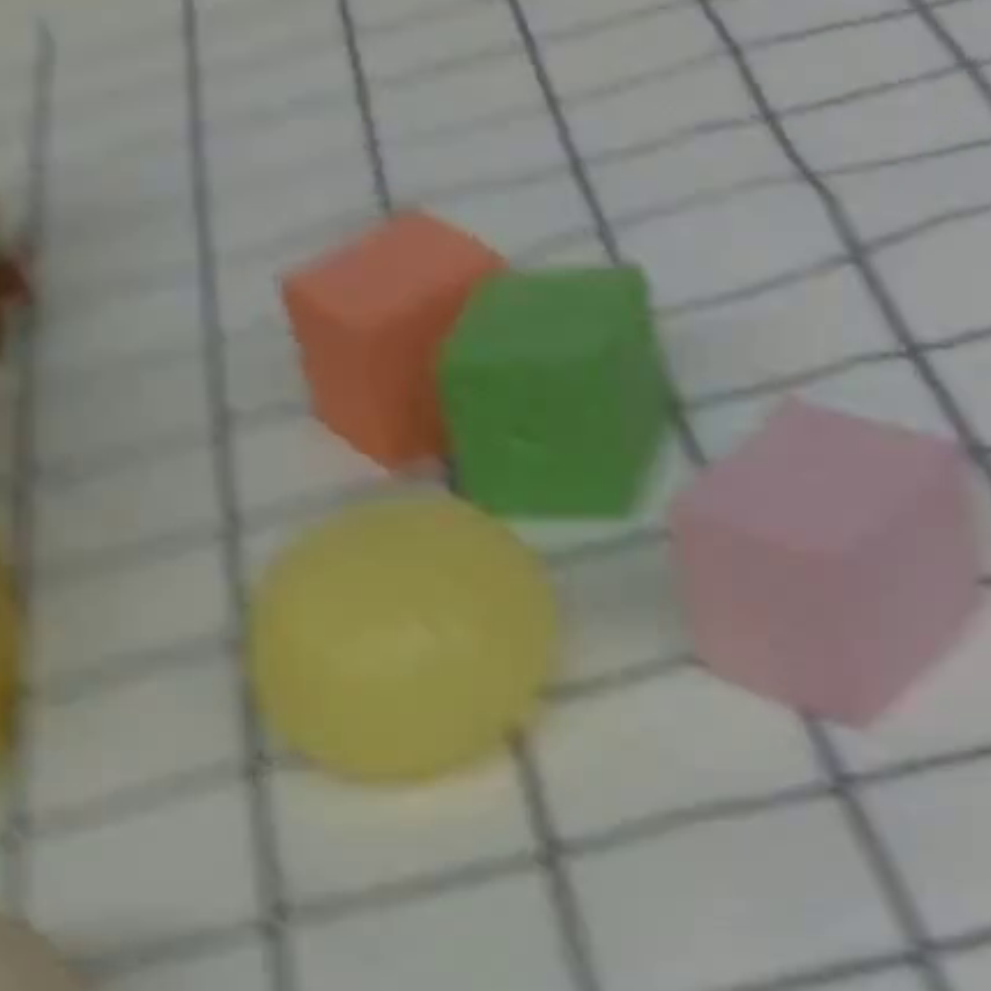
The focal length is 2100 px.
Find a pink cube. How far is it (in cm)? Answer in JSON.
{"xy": [818, 522], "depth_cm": 34.0}
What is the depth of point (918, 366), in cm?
42.4
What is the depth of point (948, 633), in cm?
35.7
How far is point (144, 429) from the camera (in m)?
0.492
